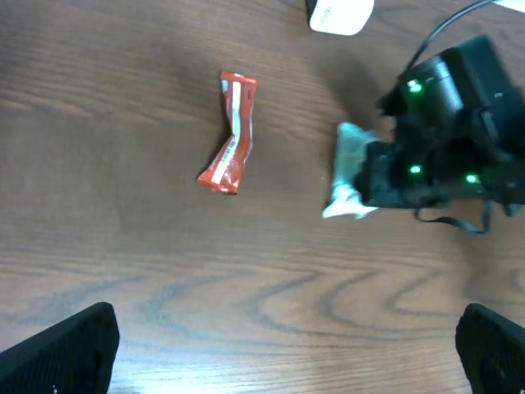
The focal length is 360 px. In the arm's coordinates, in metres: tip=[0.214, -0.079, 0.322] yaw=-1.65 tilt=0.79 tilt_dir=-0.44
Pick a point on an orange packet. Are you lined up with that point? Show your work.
Orange packet: pixel (222, 175)
Going straight down, the gripper lands at: (182, 301)
Gap right in the image ≈ 0.031 m
Gap up in the image ≈ 0.148 m
Image right, in the arm's axes = (cos(yaw), sin(yaw)) = (cos(-1.65), sin(-1.65)) = (-0.079, -0.997)
Image up, in the arm's axes = (-sin(yaw), cos(yaw)) = (0.997, -0.079)
Move = gap right × image right + gap up × image up = 0.031 × (-0.079, -0.997) + 0.148 × (0.997, -0.079) = (0.145, -0.043) m
New position = tip + move = (0.214, -0.079) + (0.145, -0.043) = (0.359, -0.122) m
Distance to move = √(0.145² + (-0.043)²) = 0.151 m
Lined up (within 0.02 m)? 0.151 ≥ 0.02, so no
